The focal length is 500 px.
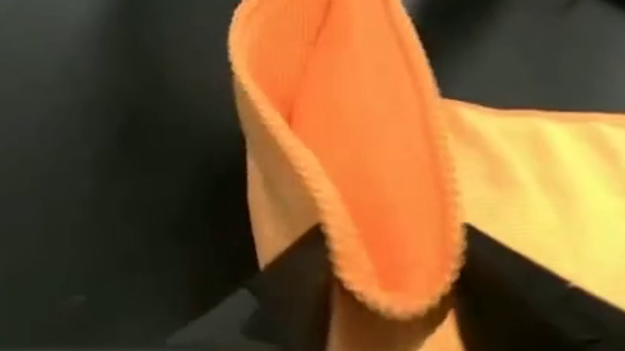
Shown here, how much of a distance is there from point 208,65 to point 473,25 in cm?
19.6

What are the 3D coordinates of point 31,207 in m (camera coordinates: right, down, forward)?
(-0.093, 0.011, 0.171)

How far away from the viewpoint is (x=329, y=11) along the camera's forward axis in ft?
0.468

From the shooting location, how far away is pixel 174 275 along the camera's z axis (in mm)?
171

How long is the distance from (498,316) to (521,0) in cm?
37.0

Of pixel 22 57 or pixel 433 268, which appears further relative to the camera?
pixel 22 57

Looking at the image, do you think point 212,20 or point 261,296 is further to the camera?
point 212,20

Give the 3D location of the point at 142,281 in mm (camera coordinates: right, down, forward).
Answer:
(-55, 34, 167)

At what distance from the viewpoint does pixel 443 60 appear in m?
0.297

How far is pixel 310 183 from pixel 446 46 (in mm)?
240

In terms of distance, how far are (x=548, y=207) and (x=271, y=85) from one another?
0.175m

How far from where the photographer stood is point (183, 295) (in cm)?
16.8

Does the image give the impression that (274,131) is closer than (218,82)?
Yes

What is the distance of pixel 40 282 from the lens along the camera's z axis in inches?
6.21

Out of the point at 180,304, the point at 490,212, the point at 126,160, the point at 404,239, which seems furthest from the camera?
the point at 490,212

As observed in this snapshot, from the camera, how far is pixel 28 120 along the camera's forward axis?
19.1 cm

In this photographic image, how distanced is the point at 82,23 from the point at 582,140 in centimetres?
27.1

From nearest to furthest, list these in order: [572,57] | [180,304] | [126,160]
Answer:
[180,304], [126,160], [572,57]

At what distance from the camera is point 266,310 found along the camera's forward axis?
0.067m

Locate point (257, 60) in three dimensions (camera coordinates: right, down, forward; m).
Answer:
(-0.014, -0.029, 0.124)

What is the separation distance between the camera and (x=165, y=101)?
0.215 metres

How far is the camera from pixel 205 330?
63 millimetres

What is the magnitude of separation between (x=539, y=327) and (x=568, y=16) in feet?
1.319
